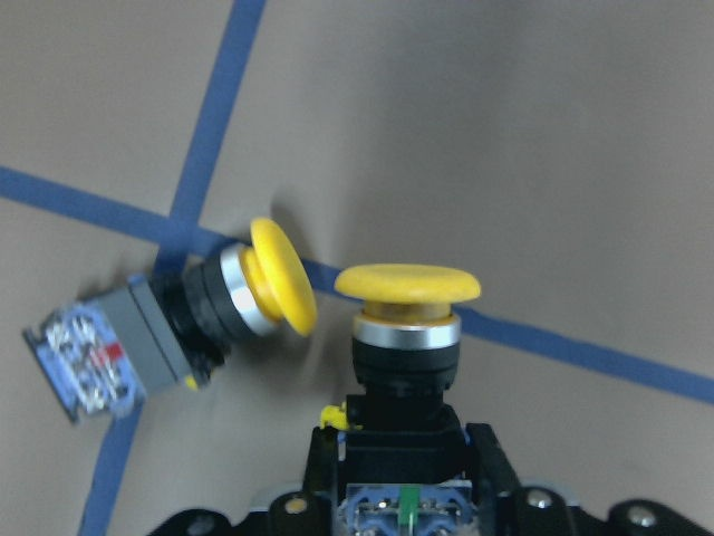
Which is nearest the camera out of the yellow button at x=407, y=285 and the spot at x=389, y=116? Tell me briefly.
Should be the yellow button at x=407, y=285.
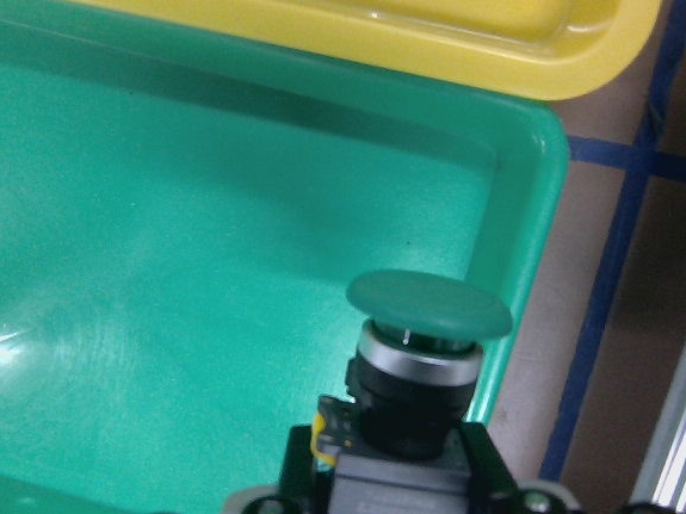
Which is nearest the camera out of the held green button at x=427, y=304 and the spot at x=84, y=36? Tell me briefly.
Should be the held green button at x=427, y=304.
